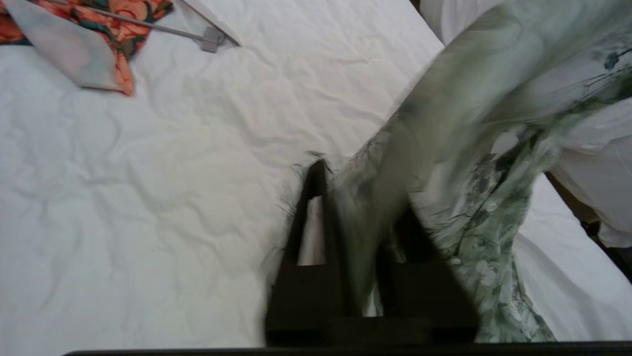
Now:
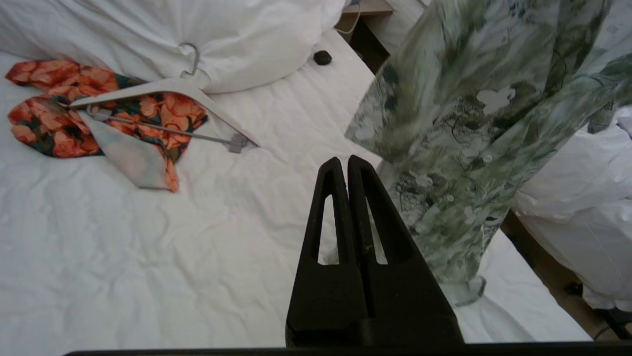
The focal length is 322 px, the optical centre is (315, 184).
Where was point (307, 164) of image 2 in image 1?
[300, 69]
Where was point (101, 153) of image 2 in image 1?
[27, 42]
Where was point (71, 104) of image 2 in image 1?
out of view
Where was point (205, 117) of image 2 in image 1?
[170, 6]
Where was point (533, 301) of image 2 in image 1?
[565, 234]
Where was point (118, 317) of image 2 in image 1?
[55, 244]
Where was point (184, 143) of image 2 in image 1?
[142, 35]
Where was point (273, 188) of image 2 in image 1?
[256, 95]
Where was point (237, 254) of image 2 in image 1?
[210, 172]
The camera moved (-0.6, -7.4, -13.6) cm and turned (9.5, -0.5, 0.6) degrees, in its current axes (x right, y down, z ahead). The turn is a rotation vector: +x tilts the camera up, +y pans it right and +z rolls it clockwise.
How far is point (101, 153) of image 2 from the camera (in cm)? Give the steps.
Same point in image 1: (27, 42)
Lens distortion: small
Without the rotation = (27, 42) rotated by (-9.5, 0.5, -0.6) degrees = (46, 105)
Disparity in x = 46 − 101 = -55 px
Pixels from centre = 46 − 315 = -269 px
Depth = (focal length × move right − pixels from centre × move ahead) / disparity = (322 × (-0.6) − (-269) × (-13.6)) / (-55) = (-193.2 − 3658.4) / (-55) = -3851.6 / (-55) = 70.0 cm
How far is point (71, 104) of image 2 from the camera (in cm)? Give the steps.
Same point in image 1: out of view, so can't triangulate
Depth ≈ 72.2 cm
